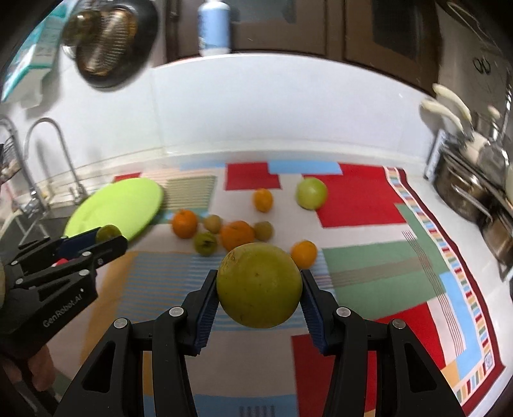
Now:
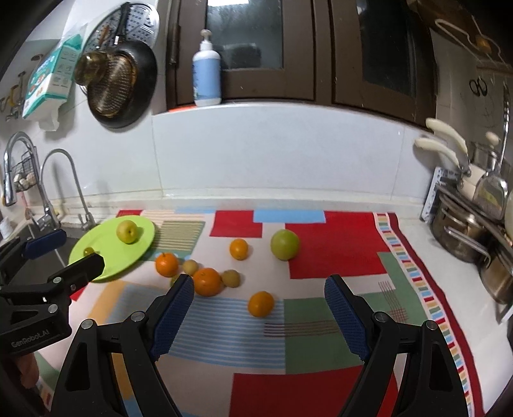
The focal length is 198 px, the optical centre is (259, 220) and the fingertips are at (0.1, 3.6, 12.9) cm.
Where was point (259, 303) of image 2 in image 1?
[304, 252]
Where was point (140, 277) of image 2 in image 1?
[156, 244]
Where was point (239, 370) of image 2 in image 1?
[296, 332]
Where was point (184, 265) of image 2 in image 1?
[205, 222]
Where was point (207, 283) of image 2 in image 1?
[241, 237]
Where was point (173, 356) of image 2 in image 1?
[215, 330]
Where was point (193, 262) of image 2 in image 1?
[215, 218]
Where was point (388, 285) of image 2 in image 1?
[410, 234]
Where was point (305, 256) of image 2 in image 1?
[331, 206]
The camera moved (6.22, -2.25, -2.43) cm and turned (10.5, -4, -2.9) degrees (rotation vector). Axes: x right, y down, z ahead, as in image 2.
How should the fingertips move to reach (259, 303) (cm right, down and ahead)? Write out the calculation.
Match in image 1: (304, 252)
Lens distortion: small
Without the rotation = (304, 252) rotated by (-10.5, 4, 2.9) degrees = (319, 295)
Disparity in x = 319 - 259 = 60 px
Pixels from centre = 319 - 259 = 60 px
Depth = (focal length * move right - pixels from centre * move ahead) / disparity = (198 * 6.22 - 60 * (-2.43)) / 60 = (1231.56 - (-145.8)) / 60 = 1377.36 / 60 = 23.0 cm
Right of the camera: about 0.0 cm
Down from the camera: about 10.2 cm
From the fingertips = (right, down, depth) - fingertips = (0.0, 10.2, 23.0) - (0.1, 3.6, 12.9) = (-0.1, 6.6, 10.1) cm
Between the fingers? no
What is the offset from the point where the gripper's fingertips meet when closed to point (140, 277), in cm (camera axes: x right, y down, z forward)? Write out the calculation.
Match in image 1: (156, 244)
Lens distortion: too large to triangulate
Depth: about 27.9 cm
Right of the camera: about -19.9 cm
Down from the camera: about 9.6 cm
From the fingertips = (right, down, depth) - fingertips = (-19.9, 9.6, 27.9) - (0.1, 3.6, 12.9) = (-20.0, 6.0, 15.0) cm
Between the fingers? no
